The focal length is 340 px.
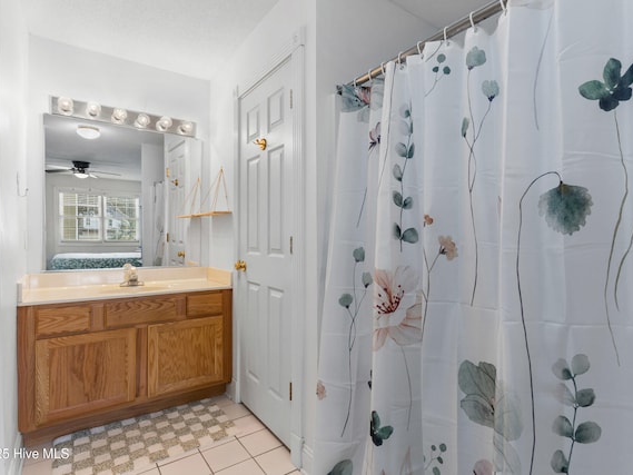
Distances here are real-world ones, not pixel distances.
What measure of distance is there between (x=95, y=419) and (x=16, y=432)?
0.41 metres

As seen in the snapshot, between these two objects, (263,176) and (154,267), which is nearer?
(263,176)

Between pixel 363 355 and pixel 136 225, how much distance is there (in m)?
2.06

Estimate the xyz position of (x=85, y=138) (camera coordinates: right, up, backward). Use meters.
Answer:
(-1.66, 0.71, -2.47)

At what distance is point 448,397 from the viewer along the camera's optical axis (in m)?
1.18

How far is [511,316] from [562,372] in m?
0.17

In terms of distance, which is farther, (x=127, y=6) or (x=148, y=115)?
(x=148, y=115)

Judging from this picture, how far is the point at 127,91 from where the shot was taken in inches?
102

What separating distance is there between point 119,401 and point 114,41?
232 cm

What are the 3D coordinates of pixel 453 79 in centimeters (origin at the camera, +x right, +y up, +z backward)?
(49, 57, -120)

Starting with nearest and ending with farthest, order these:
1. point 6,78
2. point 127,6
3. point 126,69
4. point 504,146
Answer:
point 504,146 → point 6,78 → point 127,6 → point 126,69

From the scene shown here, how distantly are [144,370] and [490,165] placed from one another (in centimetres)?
223

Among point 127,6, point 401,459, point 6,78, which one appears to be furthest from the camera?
point 127,6

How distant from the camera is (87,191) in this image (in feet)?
8.08

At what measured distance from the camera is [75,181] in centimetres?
242

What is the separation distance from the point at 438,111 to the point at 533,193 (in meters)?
0.49

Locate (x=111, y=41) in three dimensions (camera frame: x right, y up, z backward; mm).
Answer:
(-1376, 1319, -2308)

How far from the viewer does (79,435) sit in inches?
79.9

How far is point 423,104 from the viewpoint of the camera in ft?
4.22

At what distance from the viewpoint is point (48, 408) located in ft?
6.14

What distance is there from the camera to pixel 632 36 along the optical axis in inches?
30.8

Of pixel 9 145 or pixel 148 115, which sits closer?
pixel 9 145

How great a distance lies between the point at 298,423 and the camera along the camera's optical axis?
5.71 feet
